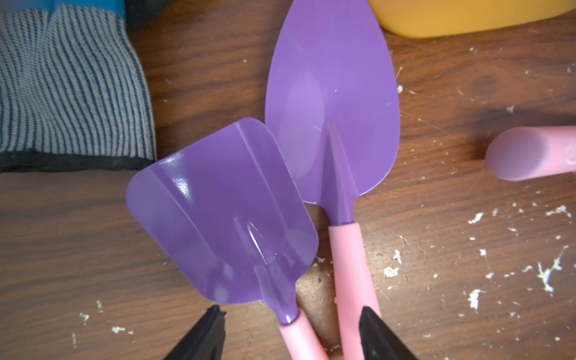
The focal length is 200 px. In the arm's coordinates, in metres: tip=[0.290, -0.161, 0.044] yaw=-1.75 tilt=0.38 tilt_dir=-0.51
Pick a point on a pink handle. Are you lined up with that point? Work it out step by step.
Pink handle: at (355, 285)
Going straight down, the gripper lands at: (284, 285)
Offset right in the picture ≈ 0.036 m
Offset up in the picture ≈ 0.004 m
Picture right, in the arm's axes = (cos(yaw), sin(yaw)) = (cos(-1.75), sin(-1.75)) = (-0.178, -0.984)
Picture up, in the arm's axes = (-sin(yaw), cos(yaw)) = (0.984, -0.178)
Move = offset right × picture right + offset up × picture up = 0.036 × (-0.178, -0.984) + 0.004 × (0.984, -0.178) = (-0.002, -0.036) m
New position = tip + move = (0.290, -0.161) + (-0.002, -0.036) = (0.288, -0.197) m
Length of the move = √((-0.002)² + (-0.036)²) = 0.036 m
Lined up (within 0.02 m)? 0.036 ≥ 0.02, so no
